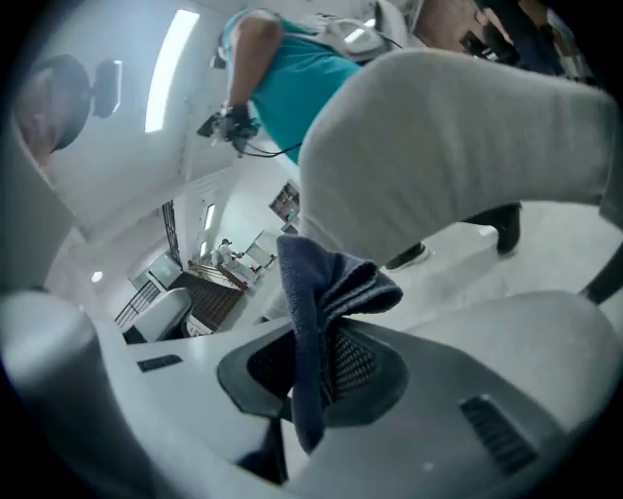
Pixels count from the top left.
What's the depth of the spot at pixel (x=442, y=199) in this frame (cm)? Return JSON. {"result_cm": 15.6}
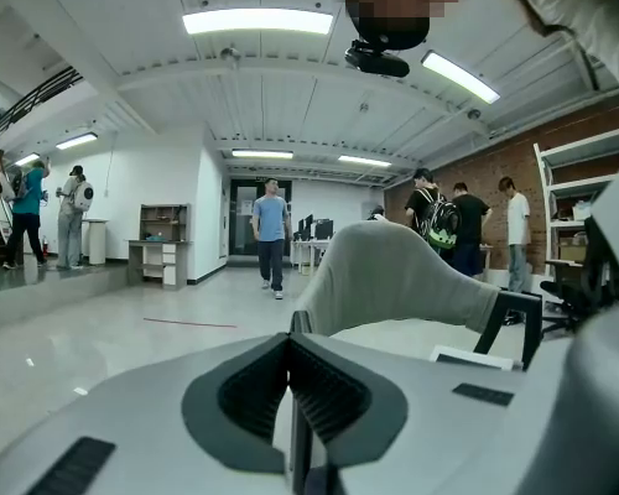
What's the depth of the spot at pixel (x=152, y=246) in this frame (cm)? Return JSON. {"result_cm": 240.6}
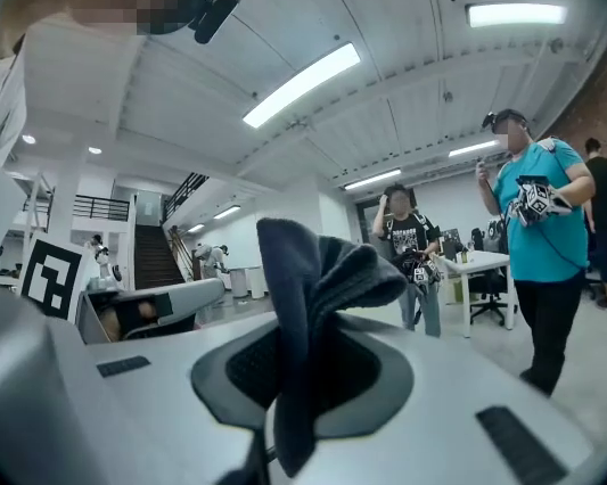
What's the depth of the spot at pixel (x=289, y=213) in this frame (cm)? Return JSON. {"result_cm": 383.4}
